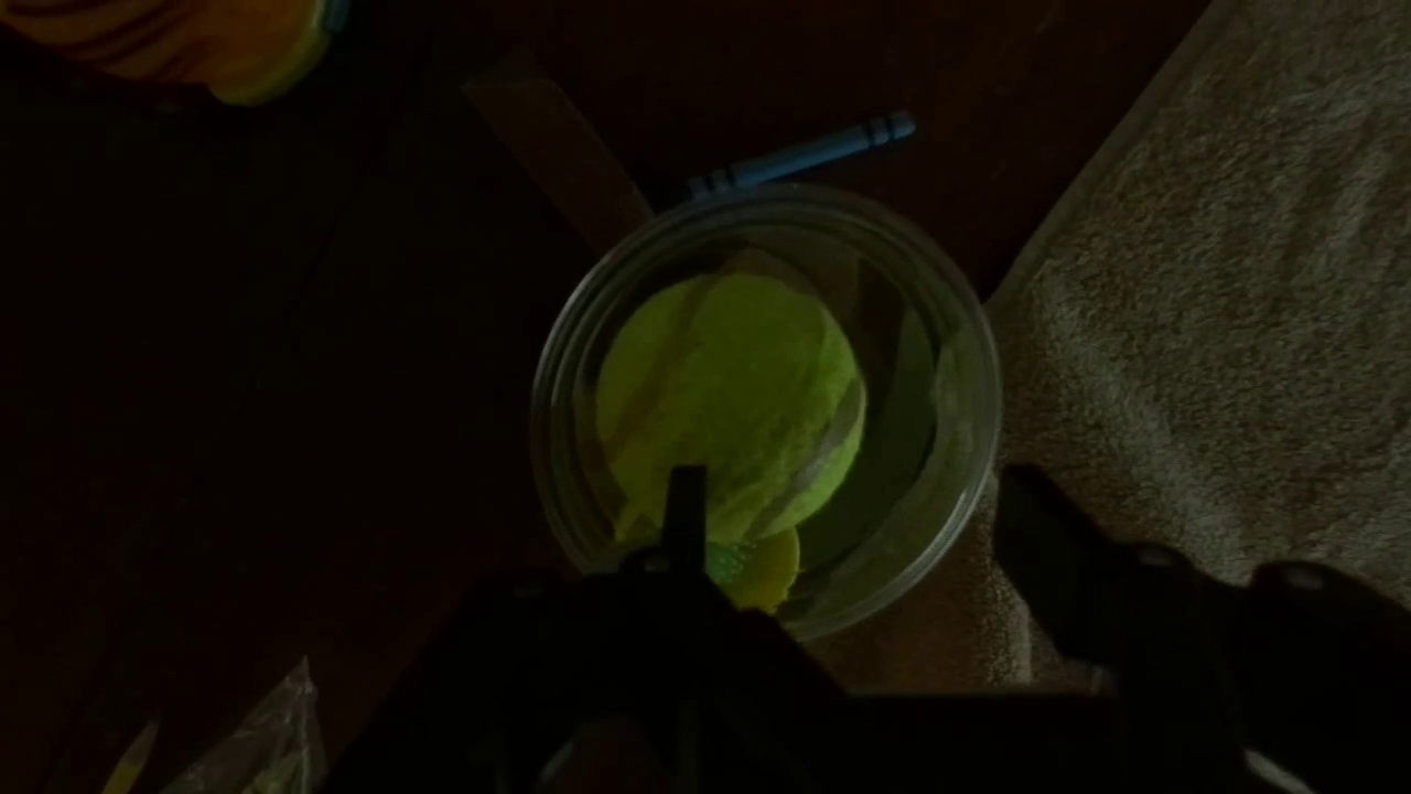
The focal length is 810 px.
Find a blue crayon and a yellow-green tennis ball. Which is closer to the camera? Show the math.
Blue crayon: at (884, 130), depth ≈ 25.4 cm
Yellow-green tennis ball: at (732, 393), depth ≈ 16.5 cm
Comparison: 16.5 < 25.4
Answer: yellow-green tennis ball
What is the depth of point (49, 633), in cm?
26.1
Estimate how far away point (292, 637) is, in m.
0.27
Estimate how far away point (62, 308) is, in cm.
23.7
